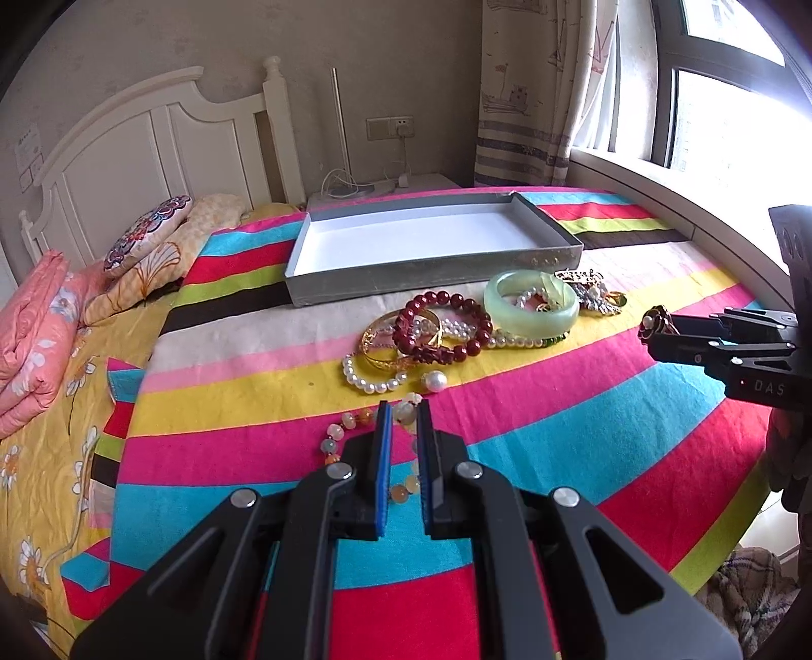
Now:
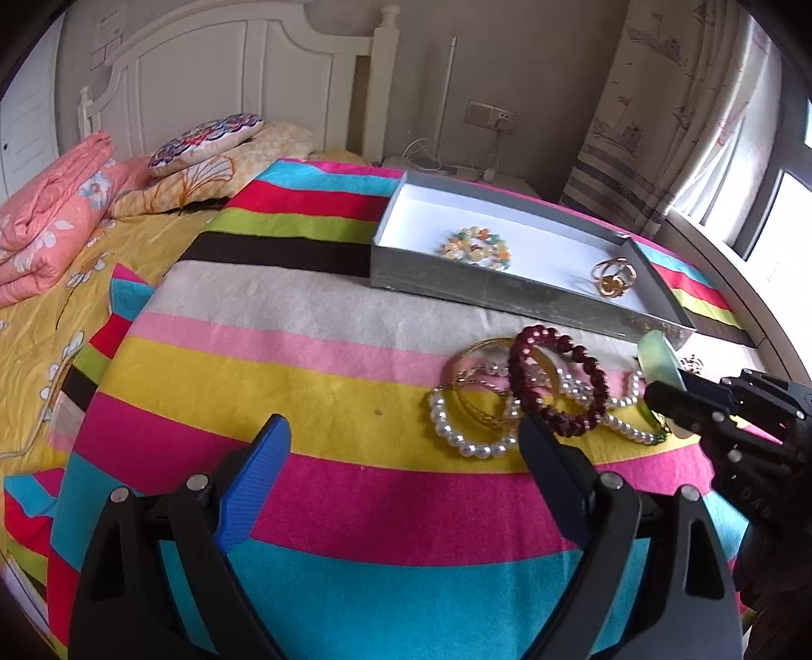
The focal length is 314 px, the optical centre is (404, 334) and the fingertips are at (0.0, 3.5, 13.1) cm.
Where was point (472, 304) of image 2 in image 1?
[369, 295]
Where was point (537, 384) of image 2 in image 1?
[423, 334]
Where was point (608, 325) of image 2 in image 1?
[492, 270]
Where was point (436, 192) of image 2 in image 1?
[338, 219]
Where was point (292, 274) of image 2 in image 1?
[241, 318]
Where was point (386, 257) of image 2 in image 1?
[298, 283]
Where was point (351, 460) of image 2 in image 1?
[298, 417]
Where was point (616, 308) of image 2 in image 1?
[498, 254]
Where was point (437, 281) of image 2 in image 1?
[337, 287]
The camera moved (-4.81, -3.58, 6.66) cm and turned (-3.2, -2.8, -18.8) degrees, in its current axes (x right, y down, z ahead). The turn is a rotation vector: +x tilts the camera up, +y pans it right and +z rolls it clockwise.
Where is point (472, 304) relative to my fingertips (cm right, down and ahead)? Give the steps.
Same point in image 1: (369, 295)
Lens distortion: small
Without the rotation = (369, 295) rotated by (3.2, 2.8, 18.8) degrees = (401, 271)
Disparity in x = 401 − 472 = -71 px
Pixels from centre = 401 − 404 = -3 px
Depth = (focal length × move right − pixels from centre × move ahead) / disparity = (314 × (-4.81) − (-3) × 6.66) / (-71) = (-1510.34 − (-19.98)) / (-71) = -1490.36 / (-71) = 21.0 cm
Right of the camera = (x − centre x) × depth / focal length = (472 − 404) × 21.0 / 314 = 4.5 cm
Down from the camera = (y − centre y) × depth / focal length = (304 − 334) × 21.0 / 314 = -2.0 cm
From the fingertips = (right, down, depth) − fingertips = (4.5, -2.0, 21.0) − (0.0, 3.5, 13.1) = (4.5, -5.5, 7.9) cm
Is that point where the fingertips would close? no
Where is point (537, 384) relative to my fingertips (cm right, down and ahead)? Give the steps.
Same point in image 1: (423, 334)
Lens distortion: too large to triangulate
Estimated depth ≈ 16.5 cm
Right of the camera ≈ 7.5 cm
Down from the camera ≈ 2.8 cm
From the fingertips = (right, down, depth) − fingertips = (7.5, 2.8, 16.5) − (0.0, 3.5, 13.1) = (7.5, -0.7, 3.4) cm
Is that point where the fingertips would close? no
